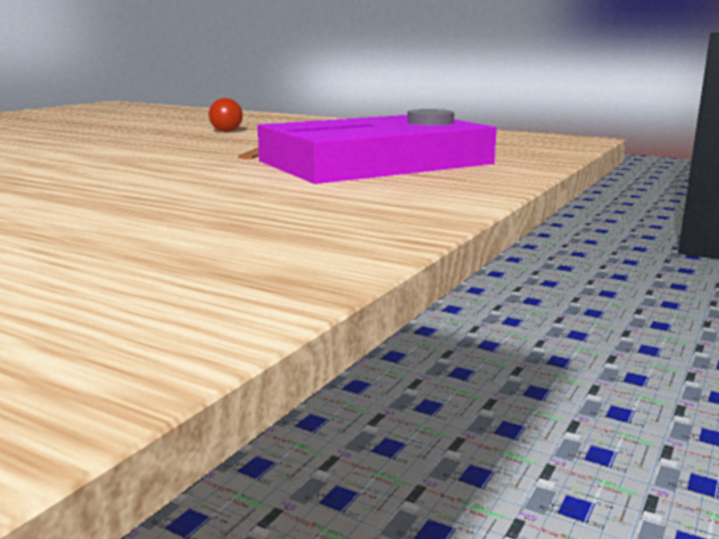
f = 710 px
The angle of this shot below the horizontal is 19 degrees.
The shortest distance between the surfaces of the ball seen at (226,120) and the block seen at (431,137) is 19.2 centimetres.
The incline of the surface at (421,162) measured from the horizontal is 90 degrees.
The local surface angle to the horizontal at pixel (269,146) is 90 degrees.
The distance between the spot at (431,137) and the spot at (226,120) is 33.0 centimetres.
